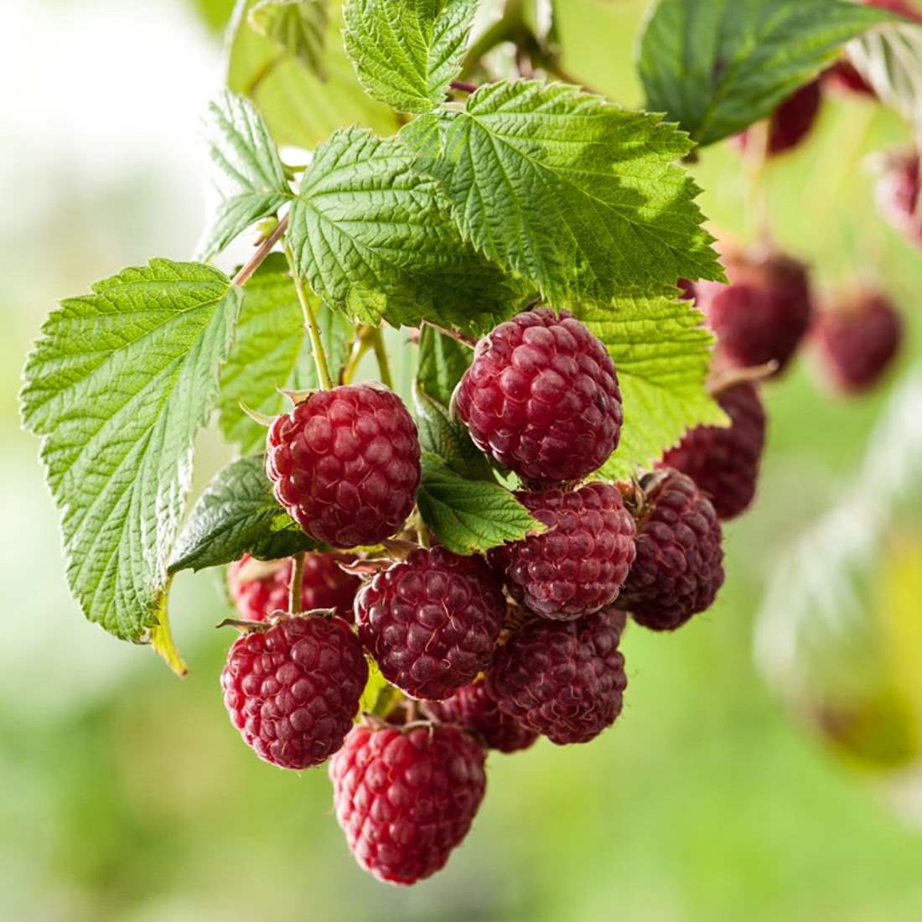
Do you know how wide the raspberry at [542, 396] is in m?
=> 0.021
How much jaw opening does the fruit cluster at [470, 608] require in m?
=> 0.057
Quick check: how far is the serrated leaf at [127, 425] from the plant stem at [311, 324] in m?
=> 0.027
